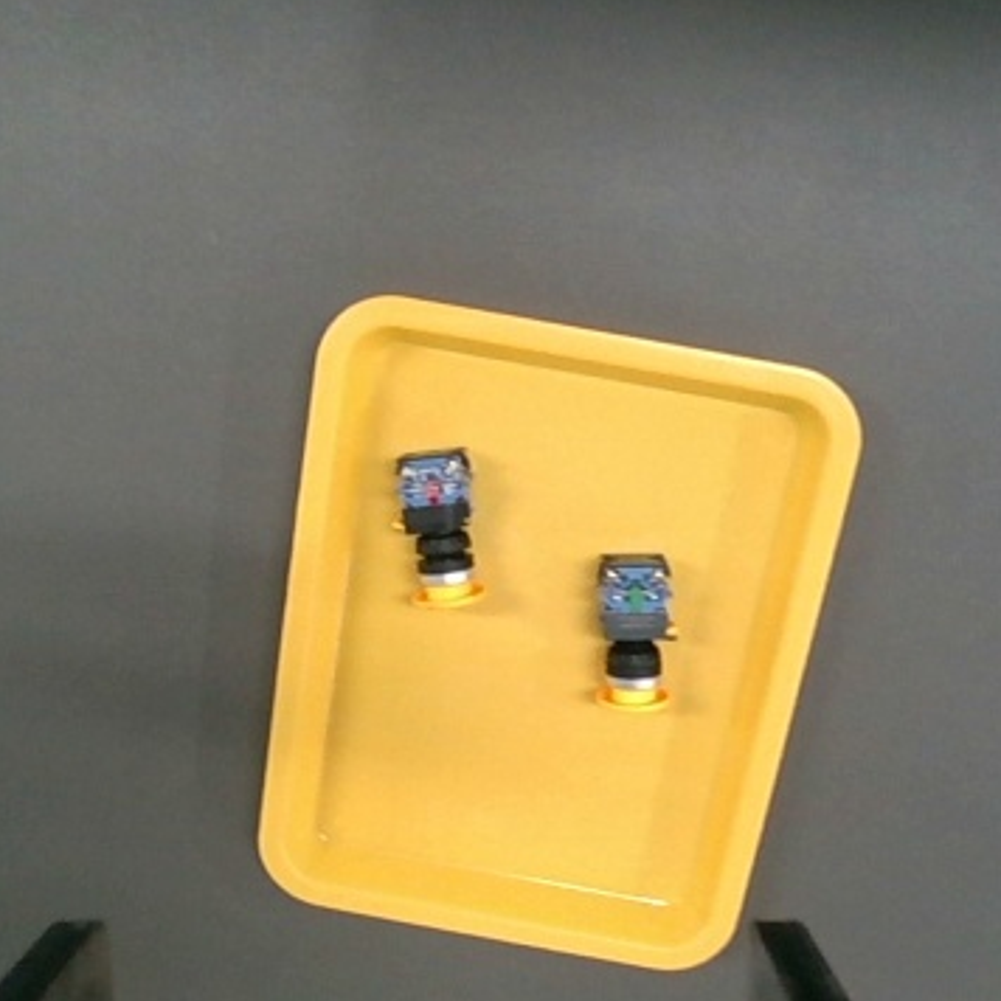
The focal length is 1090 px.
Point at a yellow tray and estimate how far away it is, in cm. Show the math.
Position in the image: (456, 785)
Edge pixels: (491, 935), (601, 332)
Apparent size = √((601 − 491)² + (935 − 332)²) = 613 px
True size ≈ 33.3 cm
Depth = focal length × true size ÷ apparent size = 1090 × 33.3 ÷ 613 = 59.2 cm
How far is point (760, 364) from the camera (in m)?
0.514
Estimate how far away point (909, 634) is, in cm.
57.0
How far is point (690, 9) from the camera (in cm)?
50.3
